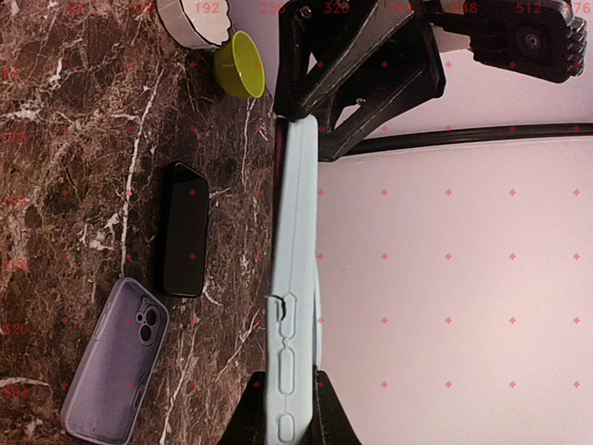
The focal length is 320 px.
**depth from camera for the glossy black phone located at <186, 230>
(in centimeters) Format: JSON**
{"answer_cm": 34.9}

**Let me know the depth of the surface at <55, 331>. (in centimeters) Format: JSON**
{"answer_cm": 18.6}

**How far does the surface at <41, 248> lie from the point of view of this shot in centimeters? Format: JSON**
{"answer_cm": 18.6}

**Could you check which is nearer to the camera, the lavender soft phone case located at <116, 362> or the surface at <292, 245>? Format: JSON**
{"answer": "surface at <292, 245>"}

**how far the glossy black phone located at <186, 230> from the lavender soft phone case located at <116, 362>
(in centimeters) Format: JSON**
{"answer_cm": 16.6}

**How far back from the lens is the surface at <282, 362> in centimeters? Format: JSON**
{"answer_cm": 7.0}

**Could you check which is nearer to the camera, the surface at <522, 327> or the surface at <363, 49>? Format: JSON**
{"answer": "surface at <363, 49>"}

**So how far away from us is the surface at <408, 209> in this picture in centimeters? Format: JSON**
{"answer_cm": 74.9}

